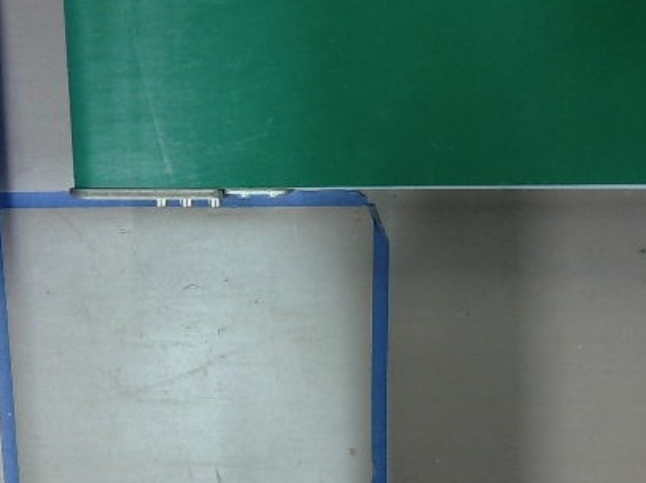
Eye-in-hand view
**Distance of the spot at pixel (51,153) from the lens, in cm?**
45.5

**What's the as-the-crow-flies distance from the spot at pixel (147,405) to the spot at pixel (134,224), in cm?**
11.7

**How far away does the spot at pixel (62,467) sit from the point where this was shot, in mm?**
481

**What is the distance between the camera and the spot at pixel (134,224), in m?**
0.459

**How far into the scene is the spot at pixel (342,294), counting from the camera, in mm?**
461

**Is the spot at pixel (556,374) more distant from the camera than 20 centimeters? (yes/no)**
yes

